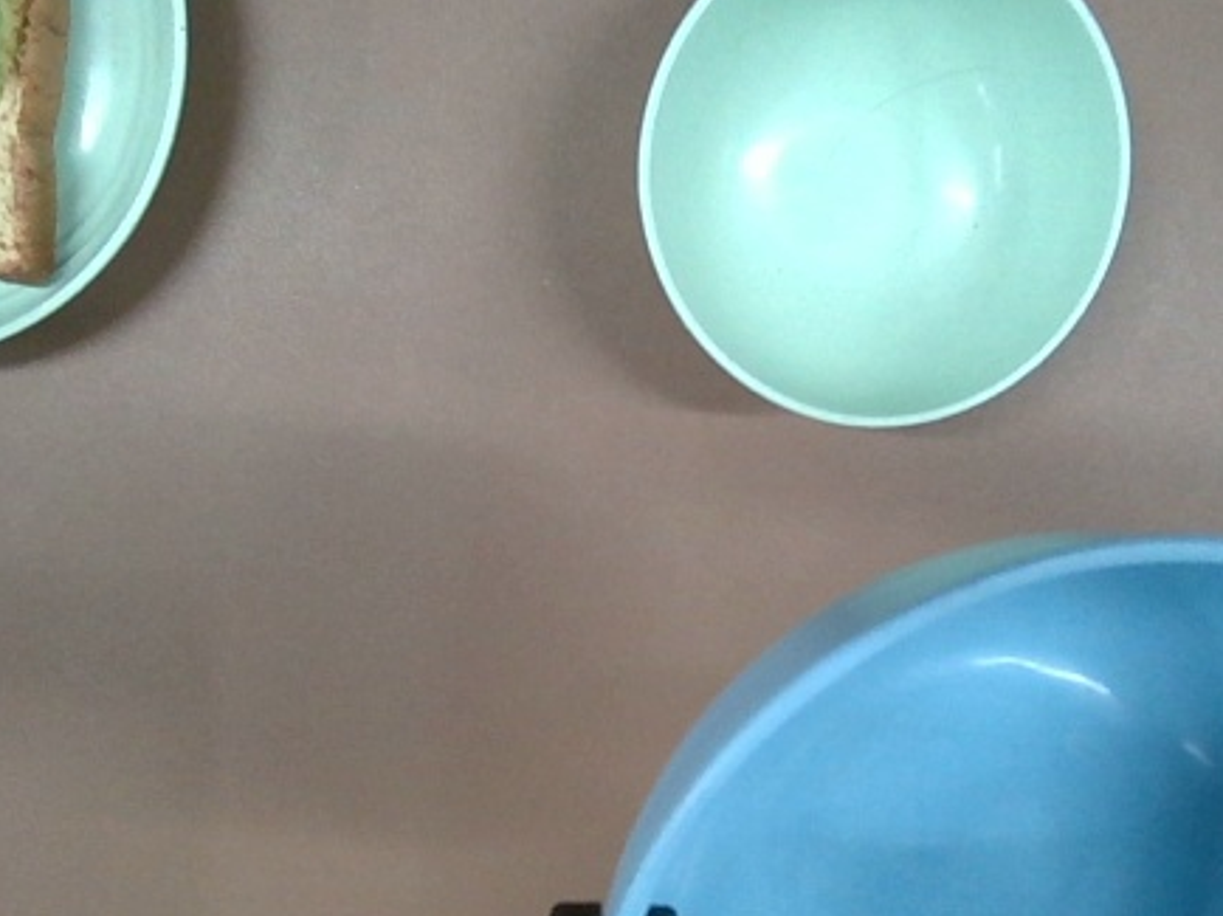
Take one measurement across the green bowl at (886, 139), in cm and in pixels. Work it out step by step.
Physical size ≈ 13.4 cm
Edge pixels: (641, 166), (1128, 166)
Size in the image = 1128 − 641 = 487 px
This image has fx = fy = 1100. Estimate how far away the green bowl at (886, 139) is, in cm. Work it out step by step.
Distance = focal length × physical size ÷ size in the image = 1100 × 13.4 ÷ 487 = 30.3 cm
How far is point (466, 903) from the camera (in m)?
0.397
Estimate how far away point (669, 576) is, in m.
0.374
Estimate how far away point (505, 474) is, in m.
0.363
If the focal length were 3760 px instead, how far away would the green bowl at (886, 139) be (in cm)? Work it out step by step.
Distance = focal length × physical size ÷ size in the image = 3760 × 13.4 ÷ 487 = 103.5 cm
